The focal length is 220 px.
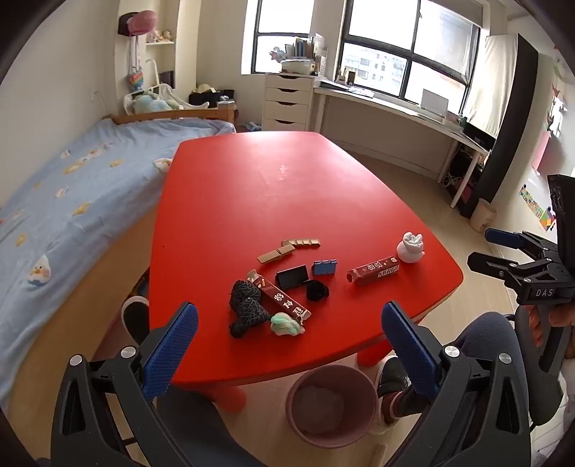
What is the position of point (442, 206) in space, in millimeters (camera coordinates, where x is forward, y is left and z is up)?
(1499, -1256, 306)

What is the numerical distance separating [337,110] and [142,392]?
7.240ft

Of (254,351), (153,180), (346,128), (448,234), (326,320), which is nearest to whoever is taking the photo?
(254,351)

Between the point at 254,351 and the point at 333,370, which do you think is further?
the point at 333,370

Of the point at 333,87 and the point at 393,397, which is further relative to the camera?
the point at 333,87

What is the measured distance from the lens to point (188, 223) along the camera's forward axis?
353 mm

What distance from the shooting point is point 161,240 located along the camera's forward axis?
319mm

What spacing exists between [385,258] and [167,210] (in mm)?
397

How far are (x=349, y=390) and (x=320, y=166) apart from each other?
2.032ft

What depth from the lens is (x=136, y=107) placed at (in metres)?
1.032

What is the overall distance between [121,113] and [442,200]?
2.678 m

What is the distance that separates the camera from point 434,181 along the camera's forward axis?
1847mm

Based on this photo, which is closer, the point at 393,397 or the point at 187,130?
the point at 393,397

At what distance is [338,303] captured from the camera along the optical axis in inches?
10.83

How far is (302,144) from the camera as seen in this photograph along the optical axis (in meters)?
0.671

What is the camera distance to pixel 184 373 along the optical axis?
0.617 ft

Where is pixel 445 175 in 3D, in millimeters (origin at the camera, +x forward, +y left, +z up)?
(1753, -1570, 686)

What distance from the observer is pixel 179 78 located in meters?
1.427

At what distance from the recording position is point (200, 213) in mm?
377

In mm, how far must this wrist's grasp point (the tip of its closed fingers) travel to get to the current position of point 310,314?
138

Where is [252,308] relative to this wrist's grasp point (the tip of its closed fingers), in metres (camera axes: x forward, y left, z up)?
(0.090, 0.039, -0.032)

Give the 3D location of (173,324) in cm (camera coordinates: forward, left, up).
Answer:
(8.8, 5.4, -3.8)

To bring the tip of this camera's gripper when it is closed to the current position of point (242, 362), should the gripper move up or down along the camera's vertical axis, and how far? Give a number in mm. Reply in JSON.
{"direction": "down", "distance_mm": 93}

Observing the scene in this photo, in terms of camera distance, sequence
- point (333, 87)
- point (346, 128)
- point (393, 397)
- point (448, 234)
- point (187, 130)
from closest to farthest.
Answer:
point (393, 397) < point (187, 130) < point (448, 234) < point (333, 87) < point (346, 128)

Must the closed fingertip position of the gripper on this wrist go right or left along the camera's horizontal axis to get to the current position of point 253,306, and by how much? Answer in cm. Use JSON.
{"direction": "left", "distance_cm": 3.8}

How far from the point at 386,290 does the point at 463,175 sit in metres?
1.978

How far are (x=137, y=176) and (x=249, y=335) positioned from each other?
2.053 feet
